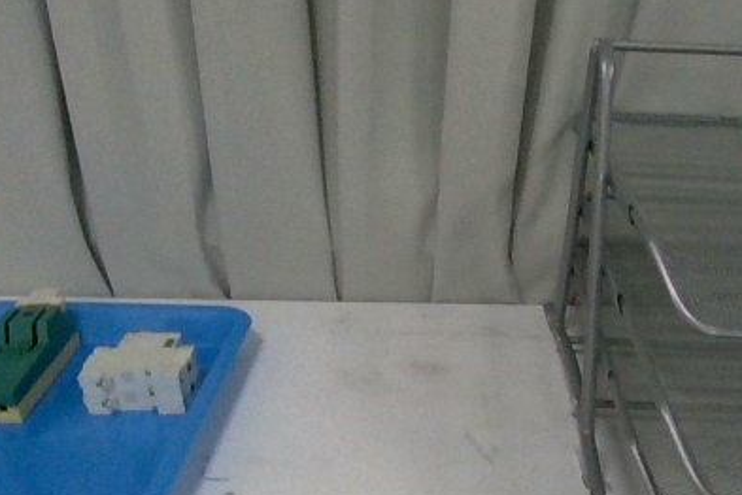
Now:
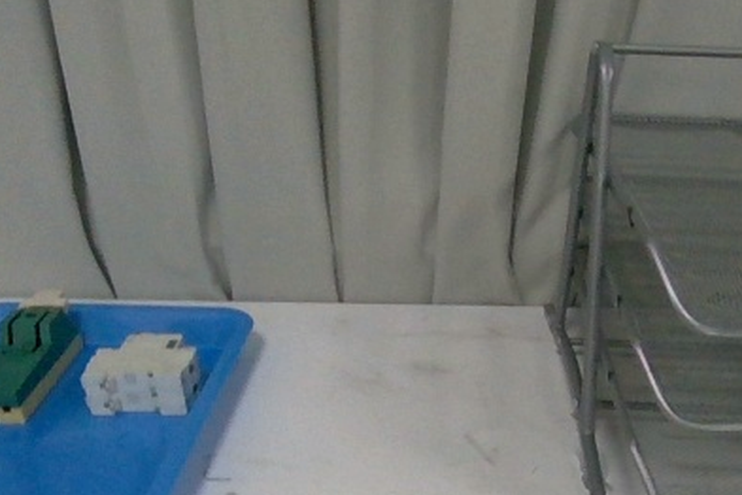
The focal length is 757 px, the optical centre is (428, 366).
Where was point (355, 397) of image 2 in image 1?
[354, 396]
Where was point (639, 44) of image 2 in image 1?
[639, 41]
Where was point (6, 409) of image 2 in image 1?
[3, 408]
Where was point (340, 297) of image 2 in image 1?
[339, 296]
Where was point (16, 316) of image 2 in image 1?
[12, 314]
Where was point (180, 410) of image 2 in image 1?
[178, 409]
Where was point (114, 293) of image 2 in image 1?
[111, 292]
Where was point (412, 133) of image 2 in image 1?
[411, 131]
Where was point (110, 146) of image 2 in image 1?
[108, 144]
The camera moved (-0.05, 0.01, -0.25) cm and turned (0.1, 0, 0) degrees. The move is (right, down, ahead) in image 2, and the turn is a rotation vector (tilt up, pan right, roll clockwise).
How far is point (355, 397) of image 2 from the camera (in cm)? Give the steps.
Match in image 1: (354, 396)
Lens distortion: small
With the camera's turn undone = (354, 396) rotated by (-0.1, 0, 0) degrees = (354, 397)
Disparity in x = 354 - 355 = -1 px, too small to triangulate
Estimated depth ≈ 60.2 cm
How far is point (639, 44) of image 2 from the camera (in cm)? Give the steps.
Match in image 1: (639, 41)
Lens distortion: small
With the camera's turn undone = (639, 41) rotated by (-0.1, 0, 0) degrees = (639, 43)
Disparity in y = 43 - 44 = -1 px, too small to triangulate
Estimated depth ≈ 59.7 cm
